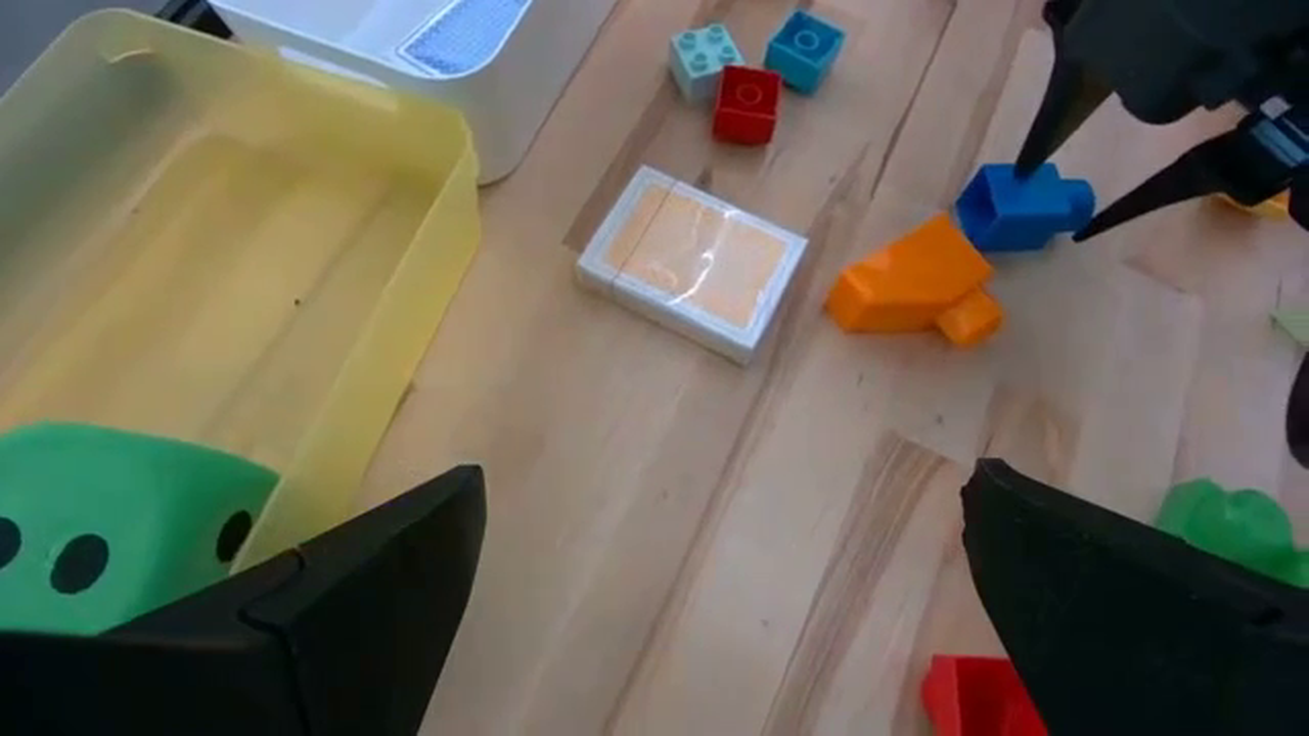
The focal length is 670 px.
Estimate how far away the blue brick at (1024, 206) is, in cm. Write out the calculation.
Physical span ≈ 3.8 cm
Edge pixels: (1024, 170), (1024, 250)
Apparent span = 250 − 170 = 80 px
Distance = focal length × physical span ÷ apparent span = 670 × 3.8 ÷ 80 = 31.8 cm
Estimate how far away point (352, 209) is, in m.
0.330
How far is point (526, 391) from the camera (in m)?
0.302
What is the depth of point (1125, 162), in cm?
36.6
